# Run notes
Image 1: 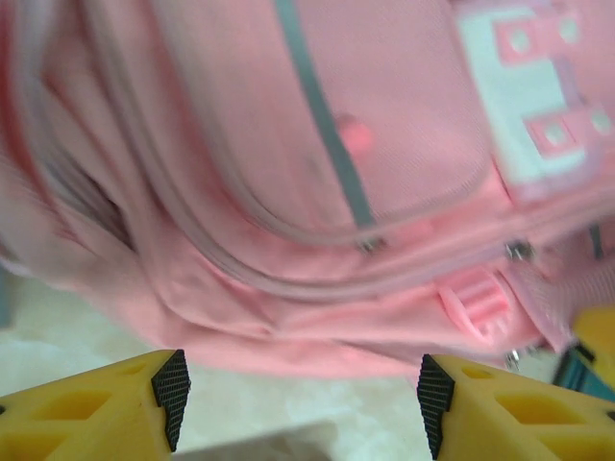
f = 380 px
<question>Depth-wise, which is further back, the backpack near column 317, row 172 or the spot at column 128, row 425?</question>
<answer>The backpack near column 317, row 172</answer>
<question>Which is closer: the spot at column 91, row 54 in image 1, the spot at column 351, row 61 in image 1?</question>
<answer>The spot at column 91, row 54 in image 1</answer>
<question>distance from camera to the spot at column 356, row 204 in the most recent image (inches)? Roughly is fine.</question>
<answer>6 inches</answer>
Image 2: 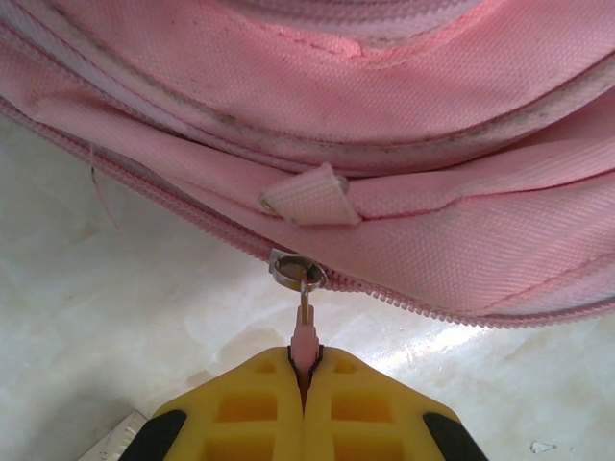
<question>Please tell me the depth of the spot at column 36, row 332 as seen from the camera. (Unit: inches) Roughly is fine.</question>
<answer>5 inches</answer>
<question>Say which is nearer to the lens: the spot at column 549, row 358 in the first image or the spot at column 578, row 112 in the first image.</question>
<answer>The spot at column 578, row 112 in the first image</answer>
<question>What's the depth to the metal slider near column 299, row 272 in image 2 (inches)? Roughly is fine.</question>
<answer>4 inches</answer>
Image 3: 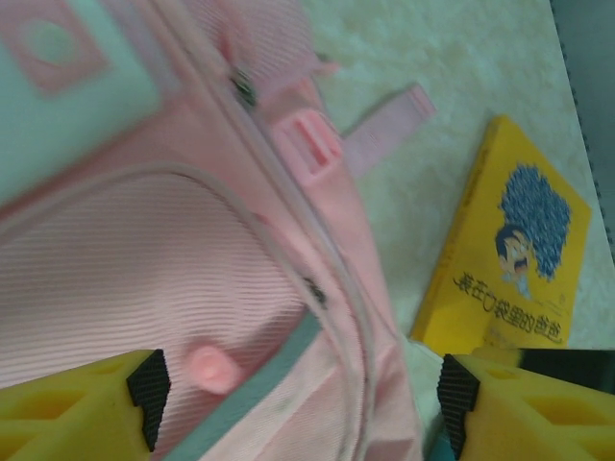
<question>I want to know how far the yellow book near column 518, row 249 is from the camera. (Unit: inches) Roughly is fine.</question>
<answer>12 inches</answer>
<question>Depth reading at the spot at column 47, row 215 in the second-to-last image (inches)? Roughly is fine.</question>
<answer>5 inches</answer>
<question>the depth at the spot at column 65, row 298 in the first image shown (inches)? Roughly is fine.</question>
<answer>7 inches</answer>
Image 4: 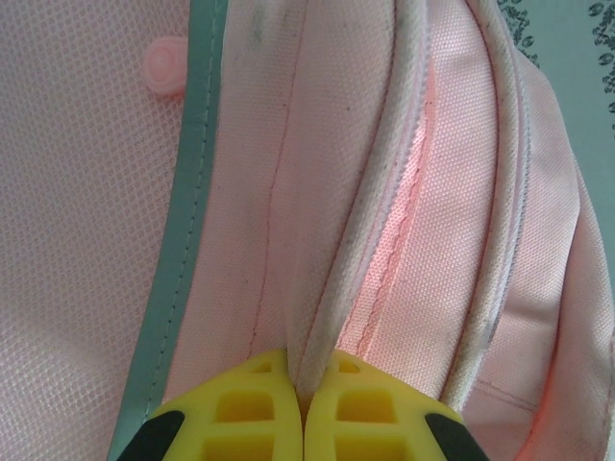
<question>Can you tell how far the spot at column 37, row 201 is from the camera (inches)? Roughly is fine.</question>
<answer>4 inches</answer>
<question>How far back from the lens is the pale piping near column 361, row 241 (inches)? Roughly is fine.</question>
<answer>3 inches</answer>
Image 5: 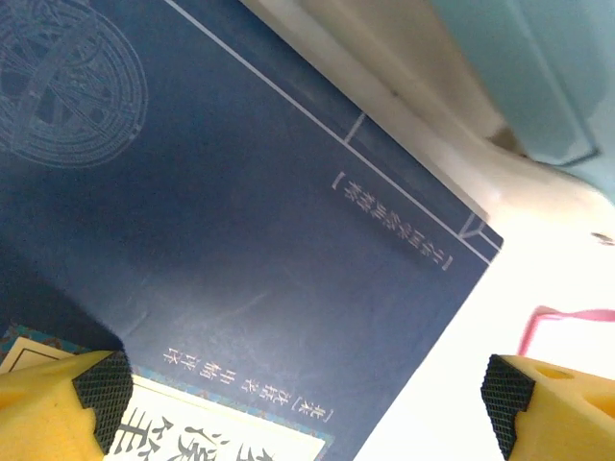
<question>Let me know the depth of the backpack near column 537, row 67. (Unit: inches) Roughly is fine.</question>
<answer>3 inches</answer>
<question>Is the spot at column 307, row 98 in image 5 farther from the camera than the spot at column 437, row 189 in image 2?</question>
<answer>Yep</answer>
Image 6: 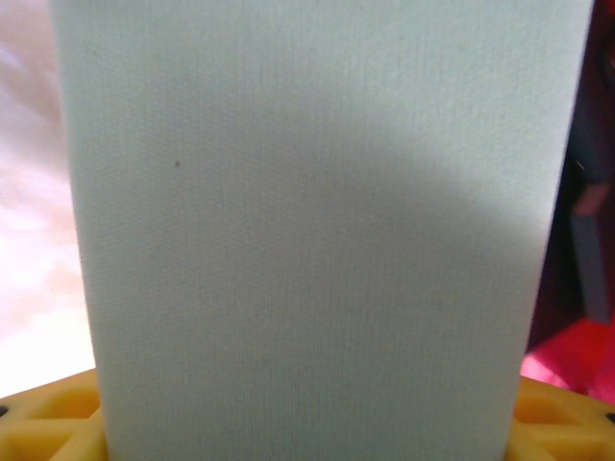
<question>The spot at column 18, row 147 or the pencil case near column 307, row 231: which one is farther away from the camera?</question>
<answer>The spot at column 18, row 147</answer>
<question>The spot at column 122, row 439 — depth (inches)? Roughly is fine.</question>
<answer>2 inches</answer>
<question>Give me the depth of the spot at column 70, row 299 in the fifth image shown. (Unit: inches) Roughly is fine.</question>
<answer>3 inches</answer>
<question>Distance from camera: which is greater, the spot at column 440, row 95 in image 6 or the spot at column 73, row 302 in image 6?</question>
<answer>The spot at column 73, row 302 in image 6</answer>
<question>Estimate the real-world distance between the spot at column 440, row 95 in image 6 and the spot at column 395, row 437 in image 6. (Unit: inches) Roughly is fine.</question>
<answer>2 inches</answer>
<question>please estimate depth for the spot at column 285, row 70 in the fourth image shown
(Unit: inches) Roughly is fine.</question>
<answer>4 inches</answer>
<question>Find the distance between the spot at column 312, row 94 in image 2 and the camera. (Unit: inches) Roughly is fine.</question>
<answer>3 inches</answer>
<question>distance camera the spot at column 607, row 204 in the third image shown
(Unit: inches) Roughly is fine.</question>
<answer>16 inches</answer>
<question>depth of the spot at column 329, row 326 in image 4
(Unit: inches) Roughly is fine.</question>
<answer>3 inches</answer>
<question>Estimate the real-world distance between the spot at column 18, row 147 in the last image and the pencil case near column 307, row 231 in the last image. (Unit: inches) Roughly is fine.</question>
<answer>7 inches</answer>
